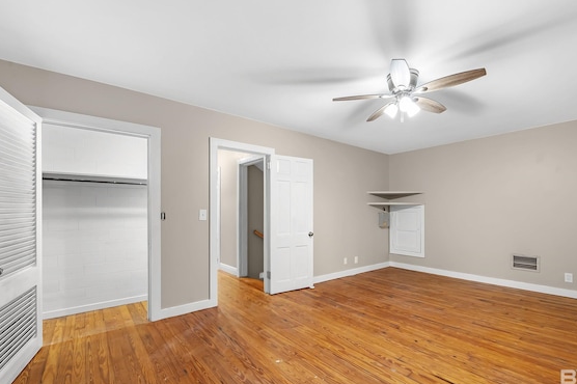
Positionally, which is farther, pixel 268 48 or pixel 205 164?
pixel 205 164

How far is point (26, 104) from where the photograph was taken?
272 centimetres

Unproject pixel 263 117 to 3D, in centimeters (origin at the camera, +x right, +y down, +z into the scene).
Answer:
(-36, -106, 413)

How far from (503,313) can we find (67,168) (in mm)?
5600

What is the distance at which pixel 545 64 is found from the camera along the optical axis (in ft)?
8.20

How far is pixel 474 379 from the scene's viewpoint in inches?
83.5

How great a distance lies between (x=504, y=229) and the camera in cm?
471

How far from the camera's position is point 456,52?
232 centimetres

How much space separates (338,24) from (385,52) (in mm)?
558

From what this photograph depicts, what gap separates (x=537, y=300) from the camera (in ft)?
12.9

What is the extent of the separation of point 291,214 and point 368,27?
120 inches

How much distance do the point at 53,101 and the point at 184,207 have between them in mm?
1621

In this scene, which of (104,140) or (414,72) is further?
(104,140)

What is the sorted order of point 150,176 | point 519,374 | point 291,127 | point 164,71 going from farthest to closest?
point 291,127 → point 150,176 → point 164,71 → point 519,374

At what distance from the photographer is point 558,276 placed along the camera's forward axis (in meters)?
4.15

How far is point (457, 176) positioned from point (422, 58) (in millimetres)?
3656

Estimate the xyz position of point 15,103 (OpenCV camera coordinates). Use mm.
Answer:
(-2091, -679, 2273)

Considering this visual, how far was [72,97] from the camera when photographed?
9.64ft

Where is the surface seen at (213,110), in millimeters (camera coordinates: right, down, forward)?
(-1001, -1088, 3879)

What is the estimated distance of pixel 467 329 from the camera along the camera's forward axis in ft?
9.86

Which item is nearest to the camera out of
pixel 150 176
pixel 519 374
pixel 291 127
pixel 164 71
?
pixel 519 374

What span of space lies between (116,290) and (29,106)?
7.78ft

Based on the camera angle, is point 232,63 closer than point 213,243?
Yes
